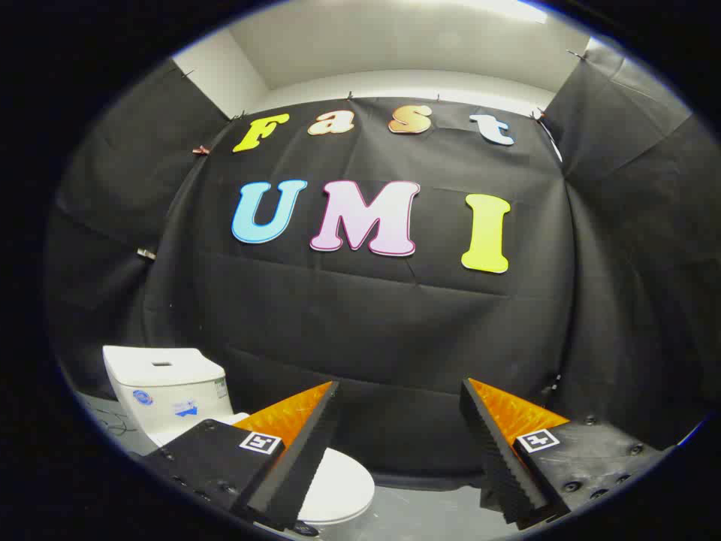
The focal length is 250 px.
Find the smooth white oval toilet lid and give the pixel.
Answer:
[341,488]

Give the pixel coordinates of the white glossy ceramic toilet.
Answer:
(172, 394)

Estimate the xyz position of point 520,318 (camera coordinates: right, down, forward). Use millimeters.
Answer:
(419, 144, 540)

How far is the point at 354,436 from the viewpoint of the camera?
56.1cm

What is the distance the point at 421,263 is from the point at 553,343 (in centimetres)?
46.2

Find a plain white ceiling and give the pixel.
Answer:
(397, 45)

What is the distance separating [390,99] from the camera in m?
0.881

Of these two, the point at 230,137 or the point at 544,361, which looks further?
the point at 230,137

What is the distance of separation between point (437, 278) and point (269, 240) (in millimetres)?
559

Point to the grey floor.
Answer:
(427, 511)

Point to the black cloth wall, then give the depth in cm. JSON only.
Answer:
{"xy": [382, 330], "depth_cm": 62.6}

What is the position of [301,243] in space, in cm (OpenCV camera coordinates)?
(-18.8, -9.6, 76.1)

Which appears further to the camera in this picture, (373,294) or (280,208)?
(280,208)

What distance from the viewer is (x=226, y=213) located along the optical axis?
35.01 inches

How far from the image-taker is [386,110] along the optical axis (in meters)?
0.859

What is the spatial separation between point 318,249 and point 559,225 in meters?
0.766

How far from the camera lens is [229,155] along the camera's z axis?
1009mm

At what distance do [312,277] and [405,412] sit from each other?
510 millimetres

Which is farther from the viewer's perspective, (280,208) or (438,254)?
(280,208)

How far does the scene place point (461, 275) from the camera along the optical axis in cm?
61.3

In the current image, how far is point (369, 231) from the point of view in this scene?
0.717 metres

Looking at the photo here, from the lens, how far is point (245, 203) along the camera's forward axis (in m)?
0.878
